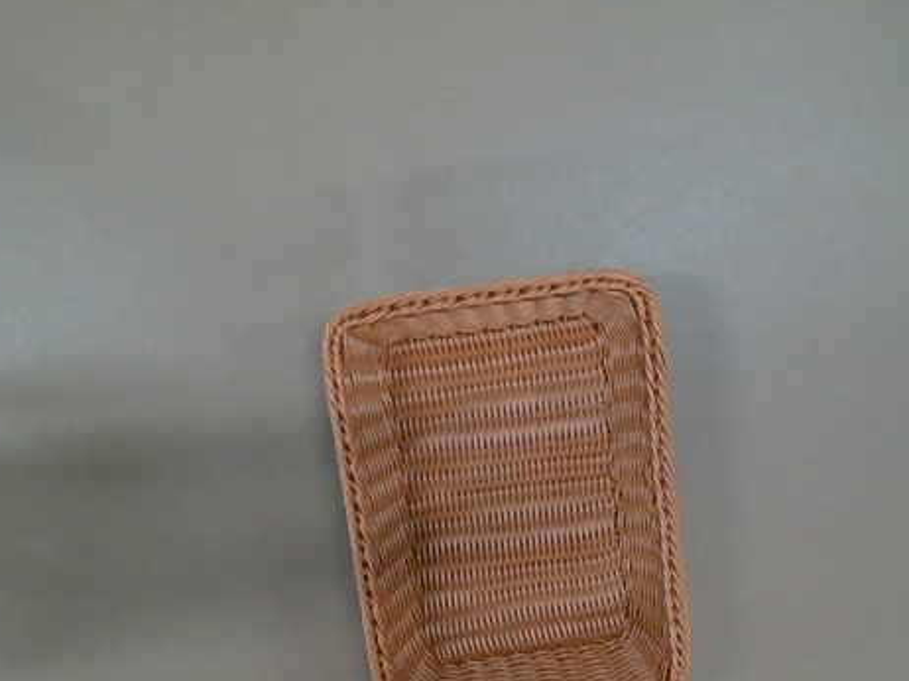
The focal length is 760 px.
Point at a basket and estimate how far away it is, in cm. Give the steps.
Position in the image: (500, 412)
Edges: (348, 520), (673, 486)
Size in the image = √((673 − 348)² + (520 − 486)²) = 327 px
Physical size ≈ 24.2 cm
Depth = focal length × physical size / size in the image = 760 × 24.2 / 327 = 56.2 cm
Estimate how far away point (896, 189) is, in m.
0.570
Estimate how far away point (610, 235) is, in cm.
58.2
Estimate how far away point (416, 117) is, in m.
0.570
